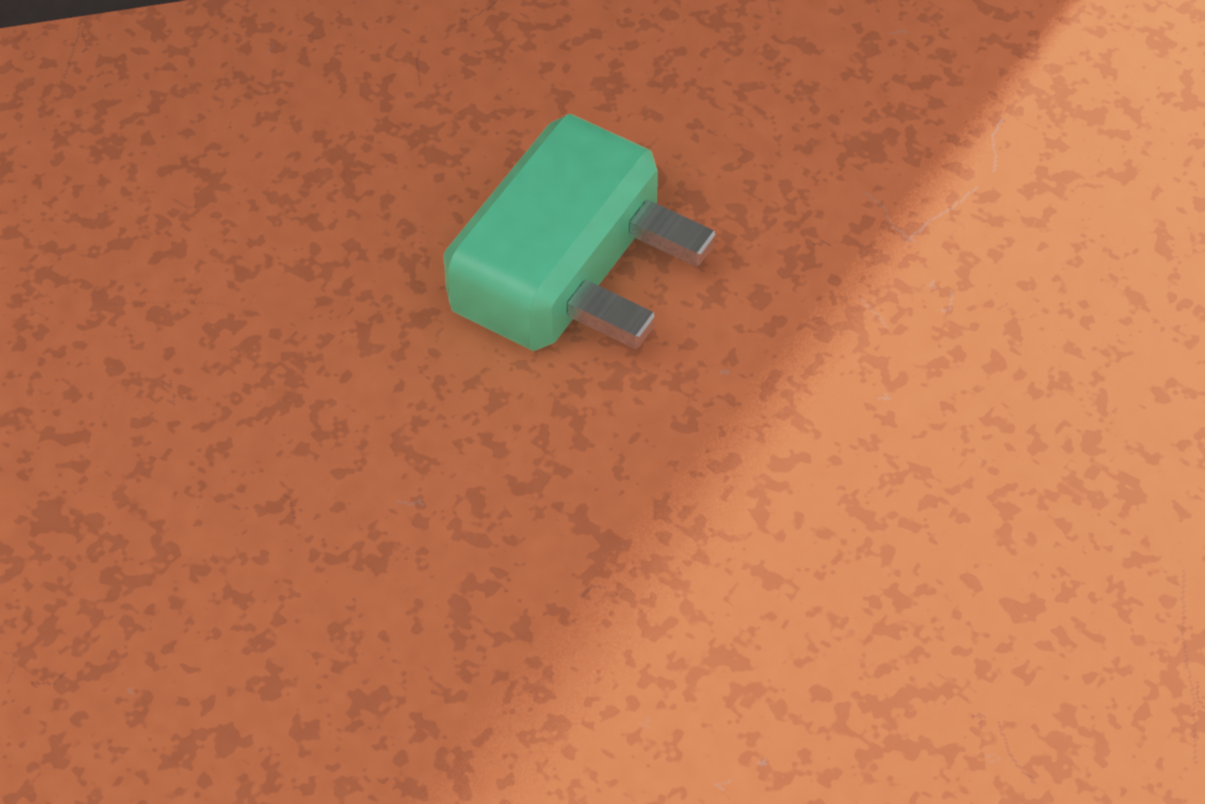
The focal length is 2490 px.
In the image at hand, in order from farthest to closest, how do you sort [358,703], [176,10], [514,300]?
[176,10], [514,300], [358,703]

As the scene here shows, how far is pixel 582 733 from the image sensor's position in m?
0.410

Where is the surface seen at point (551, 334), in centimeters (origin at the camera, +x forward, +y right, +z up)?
(44.9, -0.9, 1.2)

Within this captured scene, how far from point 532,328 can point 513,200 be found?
25mm

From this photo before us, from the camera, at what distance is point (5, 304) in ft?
1.512

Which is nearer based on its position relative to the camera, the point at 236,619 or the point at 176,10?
the point at 236,619

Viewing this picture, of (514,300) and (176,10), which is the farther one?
(176,10)

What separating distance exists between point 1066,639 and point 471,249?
125mm

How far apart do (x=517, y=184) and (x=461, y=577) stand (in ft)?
0.248

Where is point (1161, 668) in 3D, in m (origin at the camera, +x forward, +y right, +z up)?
(0.417, 0.094, -0.045)

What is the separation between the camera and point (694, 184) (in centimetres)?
47.8

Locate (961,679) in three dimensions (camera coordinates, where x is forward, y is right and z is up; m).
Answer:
(0.416, 0.060, -0.046)

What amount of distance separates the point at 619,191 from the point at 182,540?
0.332 ft

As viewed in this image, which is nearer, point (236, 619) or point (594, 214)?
point (236, 619)

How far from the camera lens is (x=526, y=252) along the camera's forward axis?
445 millimetres

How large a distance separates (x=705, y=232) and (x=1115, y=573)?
97 mm

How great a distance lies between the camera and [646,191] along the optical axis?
461mm

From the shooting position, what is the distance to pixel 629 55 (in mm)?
497

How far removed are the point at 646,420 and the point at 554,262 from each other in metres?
0.033

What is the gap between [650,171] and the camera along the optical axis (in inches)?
18.09

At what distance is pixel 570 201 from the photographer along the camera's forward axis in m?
0.452

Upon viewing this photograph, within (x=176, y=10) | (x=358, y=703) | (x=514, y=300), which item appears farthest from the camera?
(x=176, y=10)

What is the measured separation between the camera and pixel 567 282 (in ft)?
1.460
